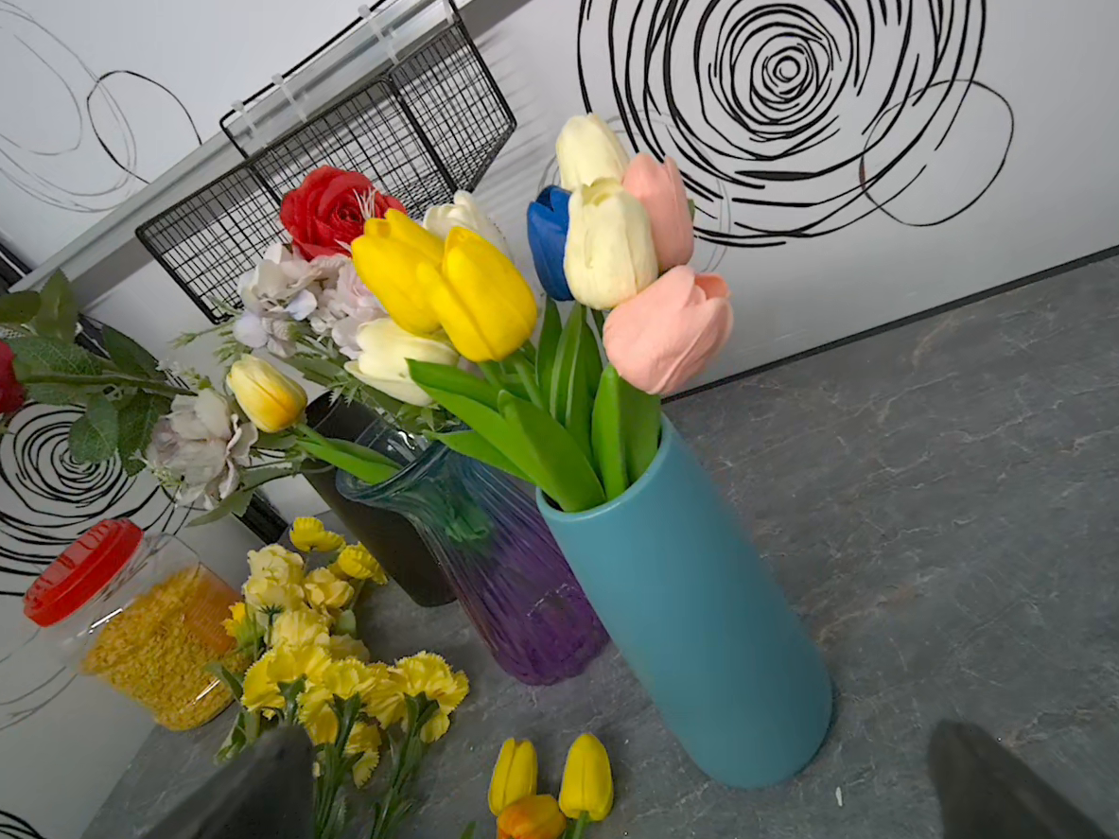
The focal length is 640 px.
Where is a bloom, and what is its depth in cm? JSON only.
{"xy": [671, 328], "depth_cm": 21.0}
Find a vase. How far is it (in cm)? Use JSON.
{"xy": [695, 612], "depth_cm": 29.7}
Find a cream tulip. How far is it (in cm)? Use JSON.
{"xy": [380, 367], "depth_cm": 25.8}
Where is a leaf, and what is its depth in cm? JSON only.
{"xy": [607, 410], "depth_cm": 24.8}
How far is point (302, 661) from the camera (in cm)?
51.7
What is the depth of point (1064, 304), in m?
0.525
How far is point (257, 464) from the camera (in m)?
0.398
